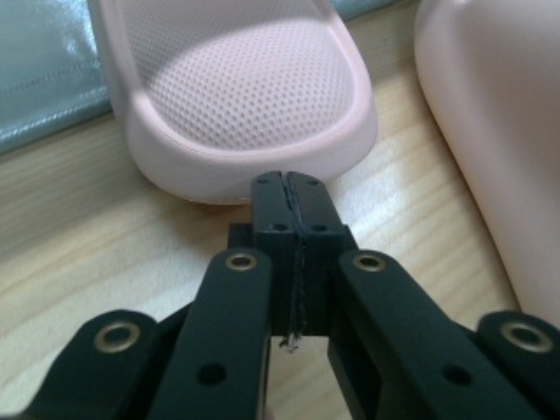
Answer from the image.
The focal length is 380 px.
Operator: Which lies at the greater depth: pixel (65, 58) or pixel (319, 289)?
Robot: pixel (65, 58)
Operator: From where this photo was taken, how far away is pixel (361, 209)? Report lengths in inches.
Robot: 5.9
Operator: Checking: how far is pixel (361, 209) from pixel (109, 398)? Report lengths in inches.
Robot: 4.6
Operator: closer to camera: pixel (109, 398) or pixel (496, 240)?
Robot: pixel (109, 398)
Operator: what is distance of pixel (536, 200) to the camera
Report lengths in inches.
Robot: 5.0
Operator: Checking: how far is pixel (375, 202) from my camera right now? Report lengths in inches.
Robot: 6.0
